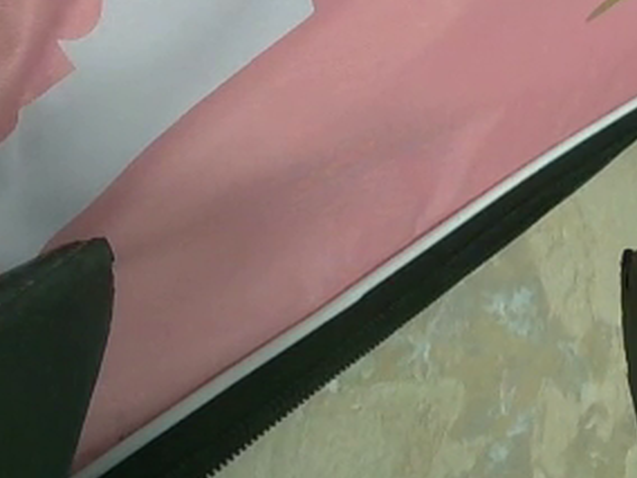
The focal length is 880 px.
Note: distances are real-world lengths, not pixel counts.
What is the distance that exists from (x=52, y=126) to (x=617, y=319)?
199mm

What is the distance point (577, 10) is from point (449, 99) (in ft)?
0.193

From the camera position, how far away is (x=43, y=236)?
14.6 centimetres

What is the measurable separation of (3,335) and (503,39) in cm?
13.7

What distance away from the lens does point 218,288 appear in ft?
0.556

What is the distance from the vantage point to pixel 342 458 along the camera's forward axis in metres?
0.203

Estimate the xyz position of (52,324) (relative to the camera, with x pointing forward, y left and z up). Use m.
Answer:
(0.132, 0.038, -0.012)

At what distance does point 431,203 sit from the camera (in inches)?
7.79

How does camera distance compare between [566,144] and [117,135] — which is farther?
[566,144]

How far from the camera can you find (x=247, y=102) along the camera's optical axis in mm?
165

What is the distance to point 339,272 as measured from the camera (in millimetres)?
184

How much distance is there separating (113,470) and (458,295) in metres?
0.102

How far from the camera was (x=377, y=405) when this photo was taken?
0.210 m

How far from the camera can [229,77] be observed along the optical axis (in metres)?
0.162

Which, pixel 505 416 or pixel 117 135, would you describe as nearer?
pixel 117 135

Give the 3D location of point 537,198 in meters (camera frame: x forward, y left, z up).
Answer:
(0.234, -0.060, 0.011)

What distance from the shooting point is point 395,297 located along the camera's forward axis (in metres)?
0.199

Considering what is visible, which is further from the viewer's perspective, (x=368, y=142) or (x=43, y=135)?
(x=368, y=142)

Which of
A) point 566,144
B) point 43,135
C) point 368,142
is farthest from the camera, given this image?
point 566,144

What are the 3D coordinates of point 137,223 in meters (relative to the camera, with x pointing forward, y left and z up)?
(0.156, 0.031, 0.003)

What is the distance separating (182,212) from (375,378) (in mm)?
72

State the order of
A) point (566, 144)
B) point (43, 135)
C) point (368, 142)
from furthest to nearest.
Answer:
1. point (566, 144)
2. point (368, 142)
3. point (43, 135)
